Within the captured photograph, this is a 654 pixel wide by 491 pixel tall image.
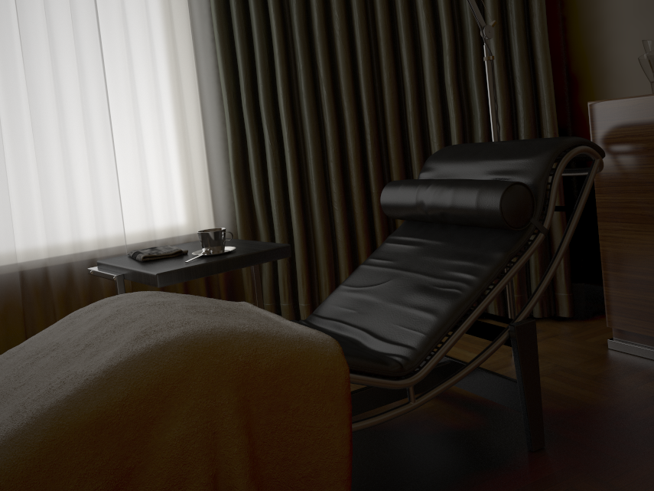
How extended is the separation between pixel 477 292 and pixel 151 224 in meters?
1.83

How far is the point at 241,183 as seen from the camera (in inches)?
127

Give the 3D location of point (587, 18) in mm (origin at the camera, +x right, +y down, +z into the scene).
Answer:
(1106, -959, 2801)

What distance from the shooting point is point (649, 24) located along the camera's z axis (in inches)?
101

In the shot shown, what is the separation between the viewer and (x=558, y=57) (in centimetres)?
295

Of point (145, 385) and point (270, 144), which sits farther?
point (270, 144)

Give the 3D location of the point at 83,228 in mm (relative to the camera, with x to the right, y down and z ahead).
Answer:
(-1083, -75, 3003)

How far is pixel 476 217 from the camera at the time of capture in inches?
72.9

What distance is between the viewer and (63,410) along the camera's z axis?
125 cm

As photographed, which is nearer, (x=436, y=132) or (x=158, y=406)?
(x=158, y=406)

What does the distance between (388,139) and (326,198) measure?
39 cm

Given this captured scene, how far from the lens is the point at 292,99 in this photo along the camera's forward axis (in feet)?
10.2

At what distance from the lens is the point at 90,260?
304 centimetres

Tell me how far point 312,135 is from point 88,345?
1789mm

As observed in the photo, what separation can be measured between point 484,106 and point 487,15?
1.26 ft

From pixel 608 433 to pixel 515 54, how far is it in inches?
62.2

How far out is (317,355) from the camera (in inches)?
58.8

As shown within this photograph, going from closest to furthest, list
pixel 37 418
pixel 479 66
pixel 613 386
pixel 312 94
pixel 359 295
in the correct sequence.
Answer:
pixel 37 418
pixel 359 295
pixel 613 386
pixel 479 66
pixel 312 94

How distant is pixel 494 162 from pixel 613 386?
81 cm

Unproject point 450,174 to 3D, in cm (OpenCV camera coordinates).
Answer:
(39, -23, 216)

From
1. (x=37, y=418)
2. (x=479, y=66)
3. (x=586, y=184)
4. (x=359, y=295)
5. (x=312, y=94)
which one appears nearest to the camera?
(x=37, y=418)

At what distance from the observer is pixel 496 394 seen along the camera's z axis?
193cm

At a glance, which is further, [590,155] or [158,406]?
[590,155]
